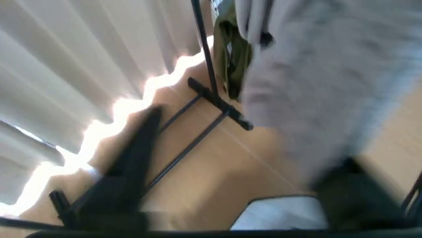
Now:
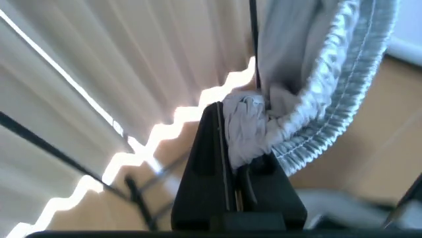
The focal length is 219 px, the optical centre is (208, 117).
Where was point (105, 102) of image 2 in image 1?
[0, 102]
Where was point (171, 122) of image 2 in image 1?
[111, 121]
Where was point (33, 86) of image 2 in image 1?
out of view
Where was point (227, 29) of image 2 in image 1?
[168, 1]
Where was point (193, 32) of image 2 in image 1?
[121, 4]
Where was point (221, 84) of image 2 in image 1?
[169, 72]
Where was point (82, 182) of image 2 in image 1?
out of view
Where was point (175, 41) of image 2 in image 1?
[96, 16]
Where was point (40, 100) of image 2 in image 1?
out of view
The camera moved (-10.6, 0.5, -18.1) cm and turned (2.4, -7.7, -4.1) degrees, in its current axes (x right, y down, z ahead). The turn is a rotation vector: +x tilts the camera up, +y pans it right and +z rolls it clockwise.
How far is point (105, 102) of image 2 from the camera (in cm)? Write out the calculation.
Match in image 1: (0, 102)
Lens distortion: small
With the camera's turn undone = (0, 102) rotated by (-2.4, 7.7, 4.1) degrees = (51, 100)
Parallax in x = 51 - 105 = -54 px
Pixels from centre = 51 - 208 = -157 px
Depth = (focal length · move right - pixels from centre · move ahead) / parallax = (219 · (-10.6) - (-157) · (-18.1)) / (-54) = (-2321.4 - 2841.7) / (-54) = -5163.1 / (-54) = 95.6 cm
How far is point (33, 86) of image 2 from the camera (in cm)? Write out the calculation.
Match in image 1: out of view, so can't triangulate
Estimated depth ≈ 77.6 cm
